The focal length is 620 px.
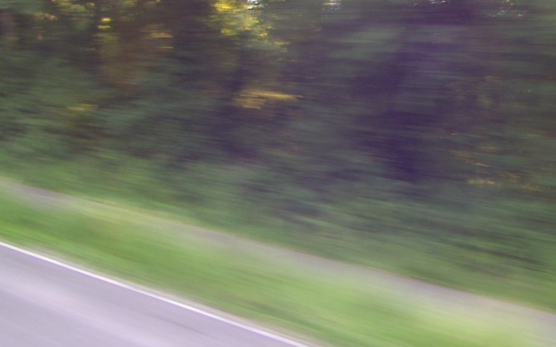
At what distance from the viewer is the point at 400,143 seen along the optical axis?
40.4 ft

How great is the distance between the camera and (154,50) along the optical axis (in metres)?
16.0

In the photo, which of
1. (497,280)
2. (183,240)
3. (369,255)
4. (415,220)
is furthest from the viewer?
(415,220)

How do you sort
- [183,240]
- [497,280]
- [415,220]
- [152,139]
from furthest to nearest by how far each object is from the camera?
[152,139]
[415,220]
[497,280]
[183,240]

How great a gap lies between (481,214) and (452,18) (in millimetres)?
3144

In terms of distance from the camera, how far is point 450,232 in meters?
9.74

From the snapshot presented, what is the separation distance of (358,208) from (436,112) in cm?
262

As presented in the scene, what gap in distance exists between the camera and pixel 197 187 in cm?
1333

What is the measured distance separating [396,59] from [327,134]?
1.86m

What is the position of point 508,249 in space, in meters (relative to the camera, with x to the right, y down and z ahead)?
(3.38, 1.08, 8.83)

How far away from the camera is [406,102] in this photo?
417 inches

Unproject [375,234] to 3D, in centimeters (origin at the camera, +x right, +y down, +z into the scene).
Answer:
(165, 99, 1038)

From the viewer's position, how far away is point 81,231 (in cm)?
804

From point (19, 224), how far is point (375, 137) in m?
5.60

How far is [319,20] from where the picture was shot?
10.4 metres

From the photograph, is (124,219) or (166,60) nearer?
(124,219)

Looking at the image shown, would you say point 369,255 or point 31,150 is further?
point 31,150

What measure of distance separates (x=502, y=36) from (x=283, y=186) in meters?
4.23

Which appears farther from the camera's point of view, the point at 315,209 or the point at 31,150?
the point at 31,150

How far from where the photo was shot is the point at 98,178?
47.9ft

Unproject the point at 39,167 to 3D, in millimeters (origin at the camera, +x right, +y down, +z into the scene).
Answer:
(-5684, -172, 15891)

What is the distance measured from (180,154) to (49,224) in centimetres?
605

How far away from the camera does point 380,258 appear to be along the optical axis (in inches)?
374
